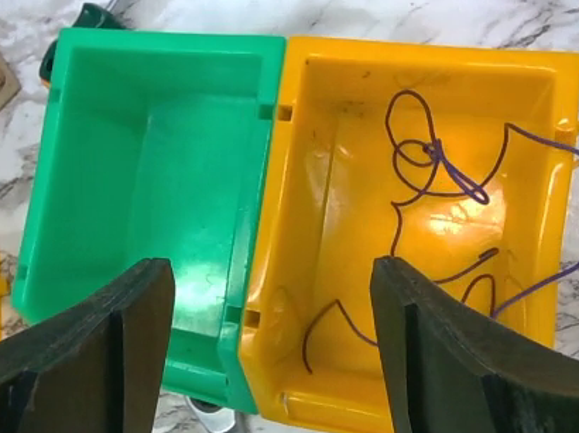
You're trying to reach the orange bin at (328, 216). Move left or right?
Hmm, right.
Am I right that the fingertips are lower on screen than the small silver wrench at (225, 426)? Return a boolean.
False.
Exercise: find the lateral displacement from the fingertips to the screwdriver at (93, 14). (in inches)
Maybe 4.6 in to the left.
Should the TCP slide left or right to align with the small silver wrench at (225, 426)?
Confirmed: left.
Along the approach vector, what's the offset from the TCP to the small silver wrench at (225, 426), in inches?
0.8 in ahead.
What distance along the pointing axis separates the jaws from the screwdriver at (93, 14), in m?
I'd say 0.227 m.
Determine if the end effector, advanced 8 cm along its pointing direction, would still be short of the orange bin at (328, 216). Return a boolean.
True
